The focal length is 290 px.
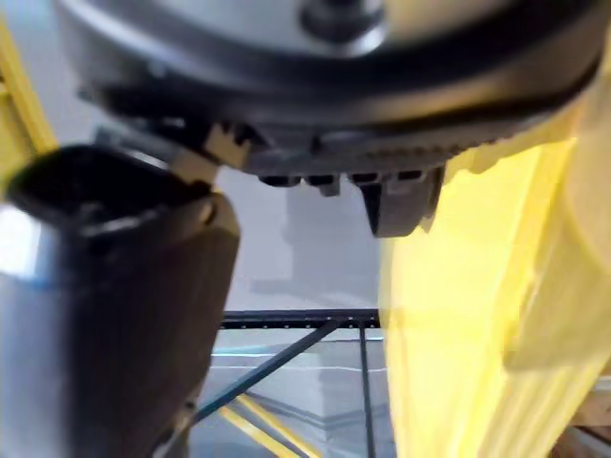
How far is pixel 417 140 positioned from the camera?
0.060 meters

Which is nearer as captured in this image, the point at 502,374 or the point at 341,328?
the point at 502,374

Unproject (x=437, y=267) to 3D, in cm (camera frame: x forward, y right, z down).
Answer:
(16.5, 7.2, 1.9)

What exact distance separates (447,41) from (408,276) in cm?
23.8

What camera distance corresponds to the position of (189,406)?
69 millimetres

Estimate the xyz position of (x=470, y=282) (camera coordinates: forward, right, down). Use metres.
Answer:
(0.121, 0.066, 0.020)

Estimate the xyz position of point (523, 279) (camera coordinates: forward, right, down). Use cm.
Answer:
(9.0, 6.6, 1.4)

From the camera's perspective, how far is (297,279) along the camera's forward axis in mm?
807

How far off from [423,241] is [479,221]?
0.278 feet

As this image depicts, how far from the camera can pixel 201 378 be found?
7.0 centimetres

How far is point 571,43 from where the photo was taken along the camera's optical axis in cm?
4.5

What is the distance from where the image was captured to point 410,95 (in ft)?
0.162

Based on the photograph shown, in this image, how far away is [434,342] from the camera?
0.626 feet

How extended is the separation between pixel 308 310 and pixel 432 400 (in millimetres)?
635

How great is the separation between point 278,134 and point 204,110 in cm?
1.4

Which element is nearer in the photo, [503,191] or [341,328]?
[503,191]

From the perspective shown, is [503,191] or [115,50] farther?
[503,191]

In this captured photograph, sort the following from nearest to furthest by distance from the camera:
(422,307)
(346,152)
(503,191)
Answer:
(346,152)
(503,191)
(422,307)

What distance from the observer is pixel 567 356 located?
100mm

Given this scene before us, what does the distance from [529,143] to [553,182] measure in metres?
0.012

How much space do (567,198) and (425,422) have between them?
0.229 metres

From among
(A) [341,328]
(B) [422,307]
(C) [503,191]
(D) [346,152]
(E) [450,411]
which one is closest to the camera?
(D) [346,152]

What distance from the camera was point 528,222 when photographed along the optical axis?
0.082 meters
